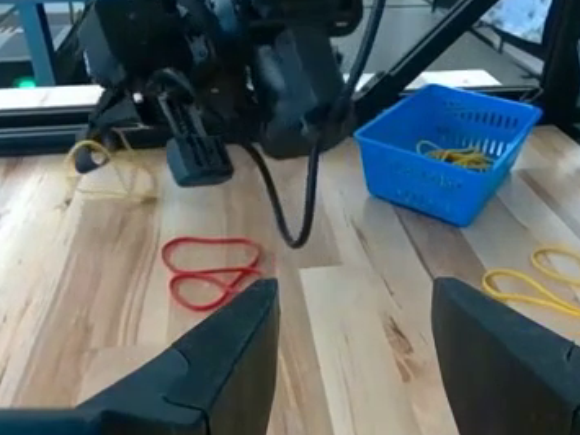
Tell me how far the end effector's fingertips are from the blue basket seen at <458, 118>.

44.3cm

